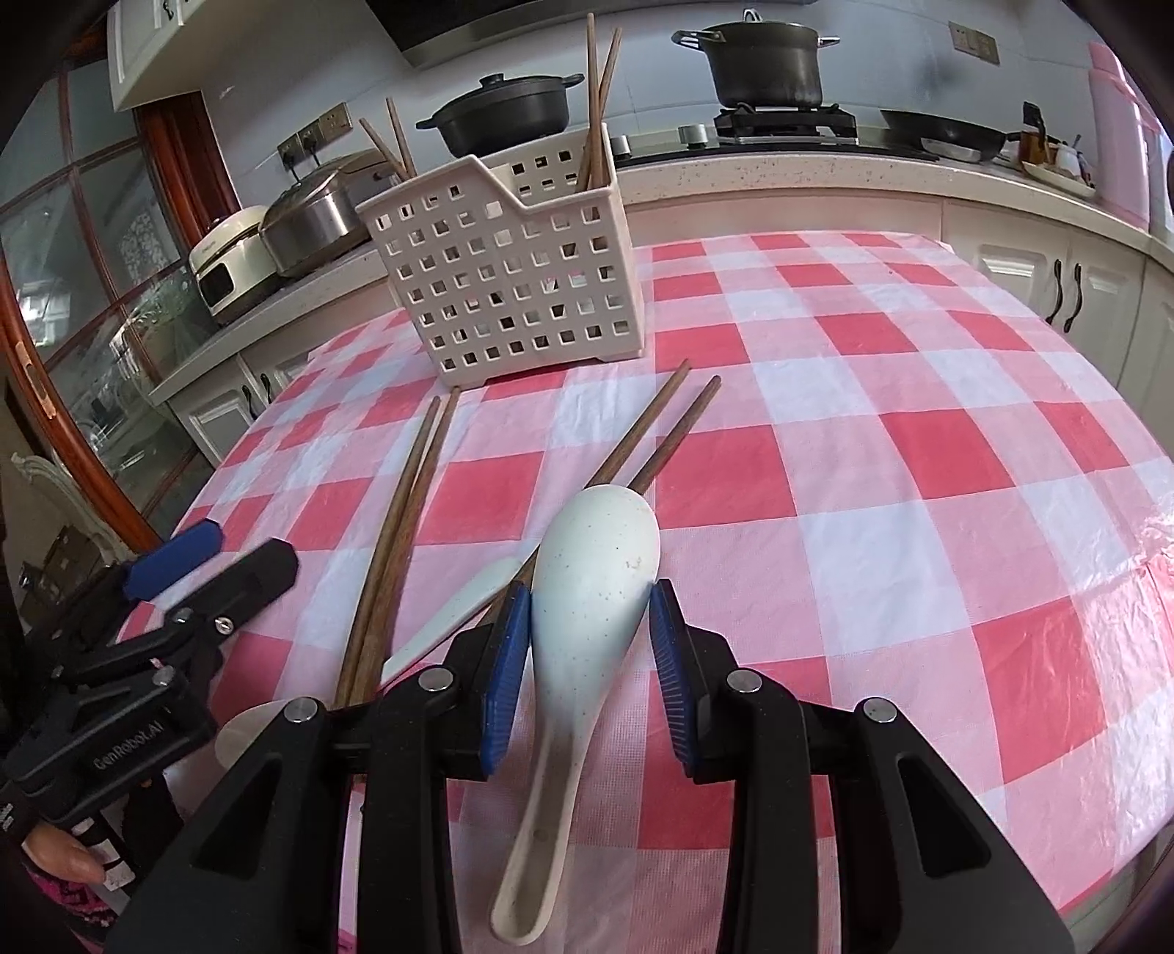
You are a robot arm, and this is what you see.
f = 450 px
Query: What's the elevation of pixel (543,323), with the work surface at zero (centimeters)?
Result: 3.6
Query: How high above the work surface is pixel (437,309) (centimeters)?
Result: 6.3
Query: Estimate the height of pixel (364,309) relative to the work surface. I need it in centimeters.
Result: 2.0
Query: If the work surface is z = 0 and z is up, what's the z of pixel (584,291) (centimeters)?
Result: 5.1
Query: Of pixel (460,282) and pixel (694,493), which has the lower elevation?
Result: pixel (694,493)
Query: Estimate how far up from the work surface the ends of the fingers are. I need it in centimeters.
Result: 2.1
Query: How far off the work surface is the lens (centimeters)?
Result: 13.4
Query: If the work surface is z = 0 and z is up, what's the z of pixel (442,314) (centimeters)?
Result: 5.9
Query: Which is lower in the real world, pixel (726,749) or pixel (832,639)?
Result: pixel (832,639)
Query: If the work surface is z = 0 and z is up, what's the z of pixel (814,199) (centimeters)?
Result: 3.9
